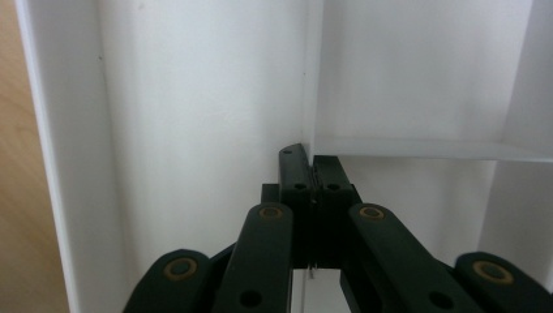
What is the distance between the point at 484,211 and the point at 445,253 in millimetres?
36

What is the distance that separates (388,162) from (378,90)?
4.3 centimetres

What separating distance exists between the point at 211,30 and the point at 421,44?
112 millimetres

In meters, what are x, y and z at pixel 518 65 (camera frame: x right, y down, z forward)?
(0.135, -0.050, 0.156)

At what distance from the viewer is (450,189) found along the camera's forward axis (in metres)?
0.173

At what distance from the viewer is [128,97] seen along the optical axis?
6.40 inches

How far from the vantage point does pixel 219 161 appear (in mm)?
171

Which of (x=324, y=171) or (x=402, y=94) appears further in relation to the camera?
(x=402, y=94)

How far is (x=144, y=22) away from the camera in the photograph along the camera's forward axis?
0.473ft

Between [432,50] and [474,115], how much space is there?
4.7cm

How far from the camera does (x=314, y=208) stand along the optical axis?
8.5 centimetres

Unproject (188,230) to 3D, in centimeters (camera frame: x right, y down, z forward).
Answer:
(-5.6, 4.7, 18.1)

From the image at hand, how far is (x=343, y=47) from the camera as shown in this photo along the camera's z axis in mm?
152

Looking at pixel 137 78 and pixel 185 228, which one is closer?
pixel 137 78

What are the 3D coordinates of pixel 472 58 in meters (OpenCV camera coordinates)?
(0.109, -0.054, 0.155)

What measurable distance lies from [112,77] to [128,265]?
0.392 ft

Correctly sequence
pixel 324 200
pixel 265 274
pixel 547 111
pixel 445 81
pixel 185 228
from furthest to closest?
pixel 185 228, pixel 445 81, pixel 547 111, pixel 324 200, pixel 265 274

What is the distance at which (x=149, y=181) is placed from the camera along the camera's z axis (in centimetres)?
17.4

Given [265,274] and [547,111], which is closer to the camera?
[265,274]

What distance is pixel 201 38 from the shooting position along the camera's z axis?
15.1 centimetres

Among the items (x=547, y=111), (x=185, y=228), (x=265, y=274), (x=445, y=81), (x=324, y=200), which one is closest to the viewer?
(x=265, y=274)

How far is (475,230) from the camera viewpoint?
180 millimetres

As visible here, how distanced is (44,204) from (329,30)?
0.195 metres
